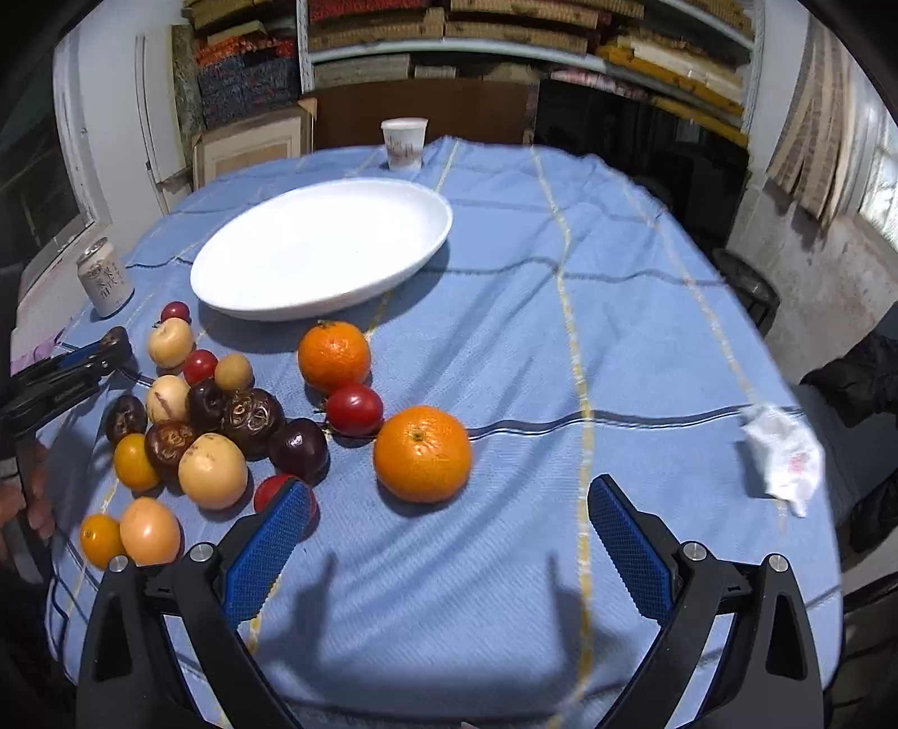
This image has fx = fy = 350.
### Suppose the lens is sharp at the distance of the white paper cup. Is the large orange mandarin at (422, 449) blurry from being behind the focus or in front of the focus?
in front of the focus

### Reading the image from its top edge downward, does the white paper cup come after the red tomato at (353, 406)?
no

